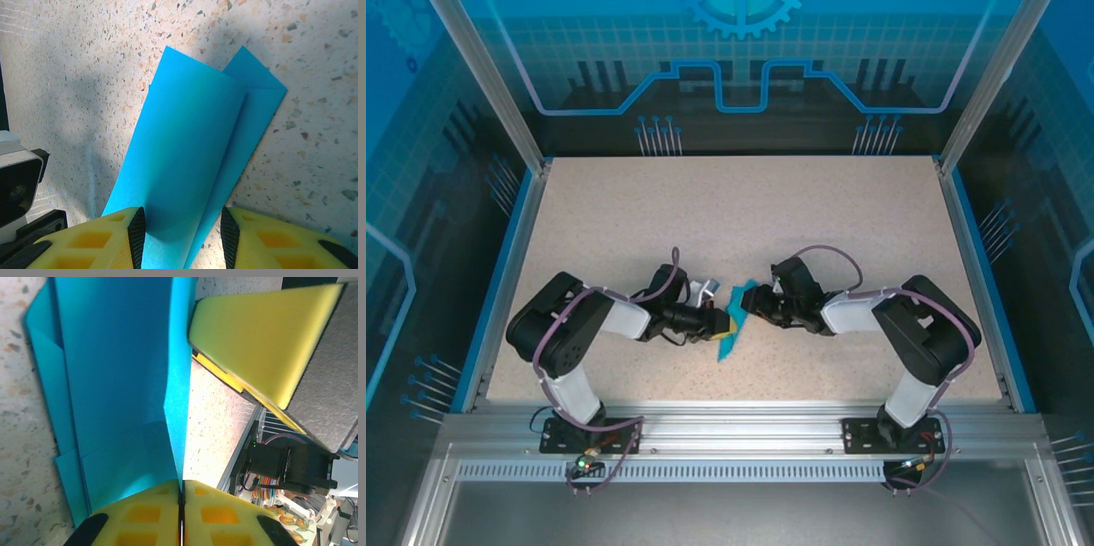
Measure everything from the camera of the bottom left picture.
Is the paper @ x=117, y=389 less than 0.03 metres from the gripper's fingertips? No.
